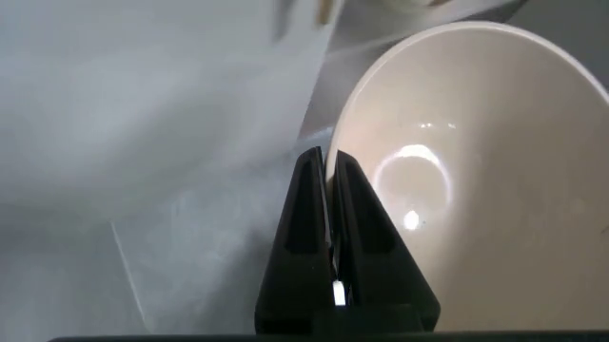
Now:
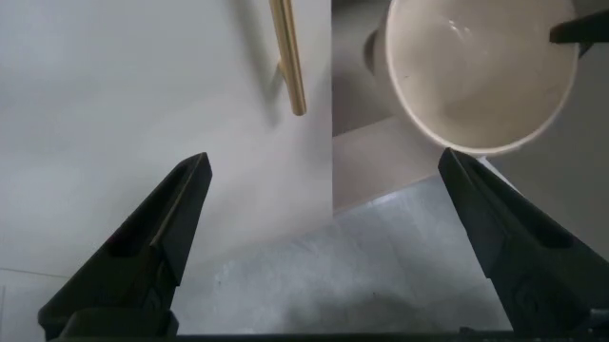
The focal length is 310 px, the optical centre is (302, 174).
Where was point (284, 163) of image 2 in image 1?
[275, 83]
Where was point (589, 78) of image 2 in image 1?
[544, 13]
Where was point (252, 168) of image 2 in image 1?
[244, 87]
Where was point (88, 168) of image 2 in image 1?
[75, 79]
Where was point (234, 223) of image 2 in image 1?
[210, 148]
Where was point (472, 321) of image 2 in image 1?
hidden
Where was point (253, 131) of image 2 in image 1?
[258, 44]
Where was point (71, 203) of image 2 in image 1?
[46, 123]
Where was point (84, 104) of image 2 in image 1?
out of view
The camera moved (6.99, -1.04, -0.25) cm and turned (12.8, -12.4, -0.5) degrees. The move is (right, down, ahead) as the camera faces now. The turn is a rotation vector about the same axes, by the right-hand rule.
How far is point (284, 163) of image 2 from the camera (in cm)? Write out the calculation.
In image 1: (275, 83)
Lens distortion: small
With the camera's turn undone = (275, 83) rotated by (-12.8, 12.4, 0.5) degrees = (343, 155)
Shift in x = 343 − 284 = 59 px
Pixels from centre = 343 − 302 = 41 px
Depth = (focal length × move right − pixels from centre × move ahead) ÷ shift = (310 × 6.99 − 41 × (-0.25)) ÷ 59 = (2166.9 − (-10.25)) ÷ 59 = 2177.15 ÷ 59 = 36.9 cm
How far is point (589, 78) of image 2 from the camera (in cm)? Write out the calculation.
In image 1: (544, 13)
Lens distortion: too large to triangulate
Depth ≈ 41.6 cm
